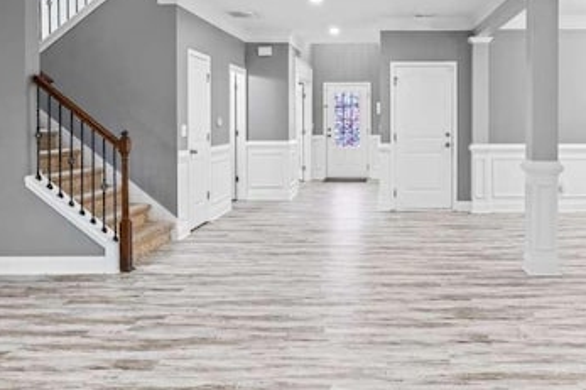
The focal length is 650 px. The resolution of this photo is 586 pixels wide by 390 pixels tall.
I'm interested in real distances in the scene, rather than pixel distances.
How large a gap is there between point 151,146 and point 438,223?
11.4ft

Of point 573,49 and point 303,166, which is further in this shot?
point 303,166

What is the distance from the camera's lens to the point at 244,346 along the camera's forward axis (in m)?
3.81

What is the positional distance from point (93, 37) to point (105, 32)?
0.14 m

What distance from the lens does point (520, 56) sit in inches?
336

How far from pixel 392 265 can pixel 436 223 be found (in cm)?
239

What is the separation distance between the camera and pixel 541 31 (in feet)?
16.4

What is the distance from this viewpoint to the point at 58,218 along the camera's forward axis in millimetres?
5748

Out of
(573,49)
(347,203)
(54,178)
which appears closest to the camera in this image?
(54,178)

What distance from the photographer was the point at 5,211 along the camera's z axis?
19.0 ft

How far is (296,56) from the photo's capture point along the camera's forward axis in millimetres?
11188

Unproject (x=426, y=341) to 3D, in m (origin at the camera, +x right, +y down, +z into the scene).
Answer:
(0.77, 0.84, 3.74)

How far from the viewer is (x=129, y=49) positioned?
7.00 meters

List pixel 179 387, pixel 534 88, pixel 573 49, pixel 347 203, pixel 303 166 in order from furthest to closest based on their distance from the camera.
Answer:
pixel 303 166 → pixel 347 203 → pixel 573 49 → pixel 534 88 → pixel 179 387

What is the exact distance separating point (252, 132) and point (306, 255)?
15.0ft

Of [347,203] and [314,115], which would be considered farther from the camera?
[314,115]

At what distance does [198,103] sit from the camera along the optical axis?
7.68 m

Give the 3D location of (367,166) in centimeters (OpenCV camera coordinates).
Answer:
(160, -62, 1386)

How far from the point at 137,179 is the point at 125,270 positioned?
5.28 feet

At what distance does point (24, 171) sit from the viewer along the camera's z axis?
18.8 feet

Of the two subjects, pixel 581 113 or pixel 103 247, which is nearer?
pixel 103 247

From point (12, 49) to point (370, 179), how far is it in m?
8.91

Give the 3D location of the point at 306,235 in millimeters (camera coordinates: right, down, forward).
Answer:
(164, 436, 7280)
